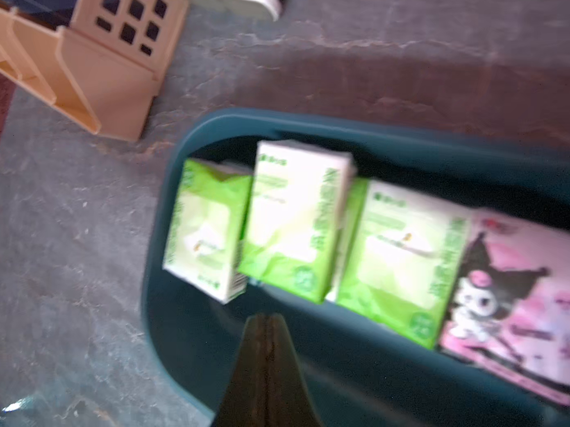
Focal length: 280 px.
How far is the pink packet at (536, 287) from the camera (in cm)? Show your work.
Real size ≈ 6.8 cm
Edge pixels: (510, 381), (554, 228)
Size in the image = sqrt((554 - 510)^2 + (381 - 228)^2) = 159 px
Distance from the camera = focal length * real size / size in the image = 280 * 6.8 / 159 = 12.0 cm
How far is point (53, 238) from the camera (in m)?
0.34
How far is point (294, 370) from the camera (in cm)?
7.0
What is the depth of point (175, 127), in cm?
27.0
